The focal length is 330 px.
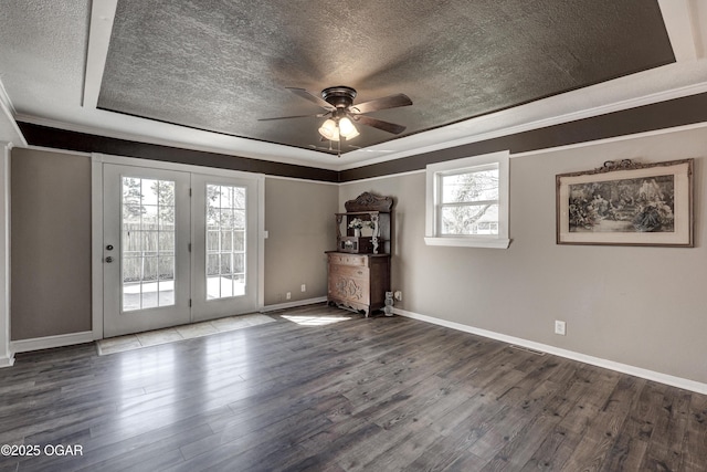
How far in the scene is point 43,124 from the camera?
3.51m

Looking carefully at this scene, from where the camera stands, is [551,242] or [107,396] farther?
[551,242]

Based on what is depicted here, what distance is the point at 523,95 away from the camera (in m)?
2.87

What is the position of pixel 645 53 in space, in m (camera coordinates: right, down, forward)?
(1.90, -1.19, 2.16)

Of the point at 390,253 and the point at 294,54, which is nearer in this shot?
the point at 294,54

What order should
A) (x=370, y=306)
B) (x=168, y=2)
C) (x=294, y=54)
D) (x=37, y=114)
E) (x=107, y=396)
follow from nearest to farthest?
(x=168, y=2), (x=294, y=54), (x=107, y=396), (x=37, y=114), (x=370, y=306)

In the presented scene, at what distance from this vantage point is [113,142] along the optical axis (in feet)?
13.0

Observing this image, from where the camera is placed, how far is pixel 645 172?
2.89 meters

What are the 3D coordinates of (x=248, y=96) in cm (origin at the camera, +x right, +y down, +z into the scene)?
(-92, -121, 288)

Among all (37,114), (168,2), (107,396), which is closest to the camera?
(168,2)

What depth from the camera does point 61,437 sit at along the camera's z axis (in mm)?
2088

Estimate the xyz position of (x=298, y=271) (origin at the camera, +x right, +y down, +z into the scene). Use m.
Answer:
(-0.92, 0.60, 5.61)

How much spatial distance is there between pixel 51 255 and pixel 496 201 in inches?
199

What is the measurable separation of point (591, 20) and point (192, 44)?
236 centimetres

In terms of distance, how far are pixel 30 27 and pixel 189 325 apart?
3.52m

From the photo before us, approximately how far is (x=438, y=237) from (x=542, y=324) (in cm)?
163

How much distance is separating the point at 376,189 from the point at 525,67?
3156mm

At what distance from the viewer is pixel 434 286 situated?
4586mm

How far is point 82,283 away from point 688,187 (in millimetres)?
5977

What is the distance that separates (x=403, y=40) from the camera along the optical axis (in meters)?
2.05

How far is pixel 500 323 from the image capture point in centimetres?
389

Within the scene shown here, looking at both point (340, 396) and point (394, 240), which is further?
point (394, 240)

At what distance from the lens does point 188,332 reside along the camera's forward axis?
165 inches
